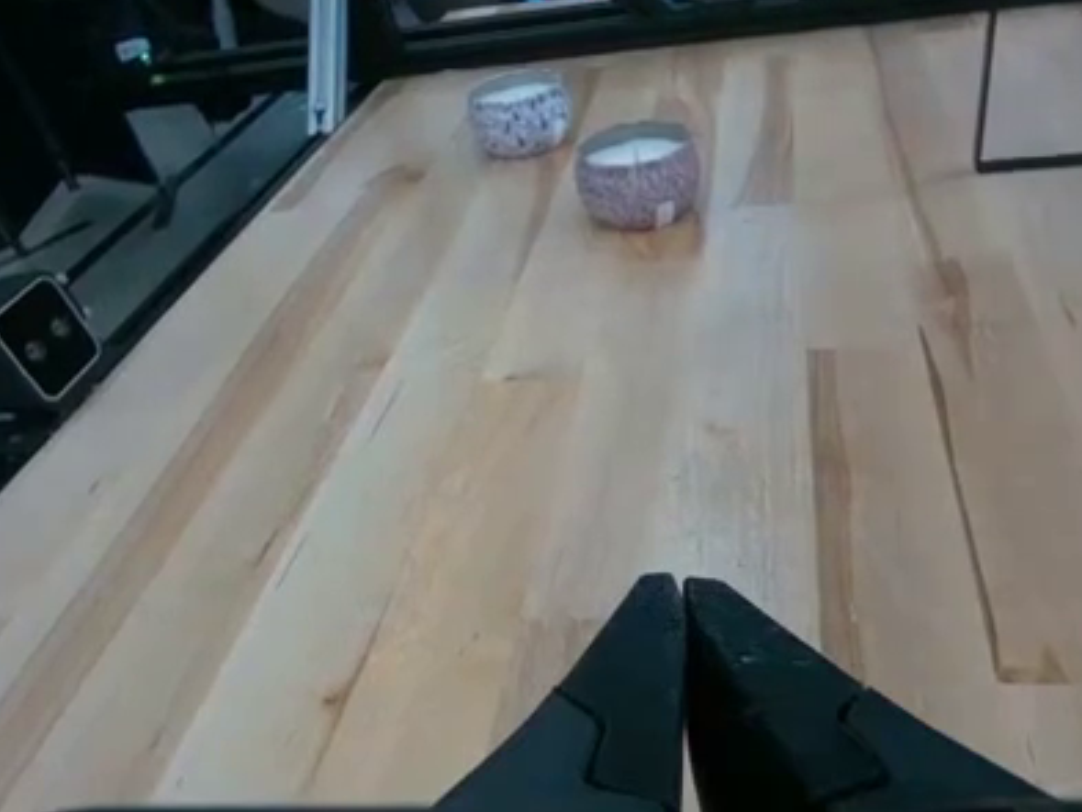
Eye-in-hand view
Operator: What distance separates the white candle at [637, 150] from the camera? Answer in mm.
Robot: 443 mm
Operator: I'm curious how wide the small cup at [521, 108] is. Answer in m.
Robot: 0.06 m
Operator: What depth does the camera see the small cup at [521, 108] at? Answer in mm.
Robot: 528 mm
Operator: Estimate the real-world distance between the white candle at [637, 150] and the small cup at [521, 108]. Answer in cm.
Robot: 12 cm
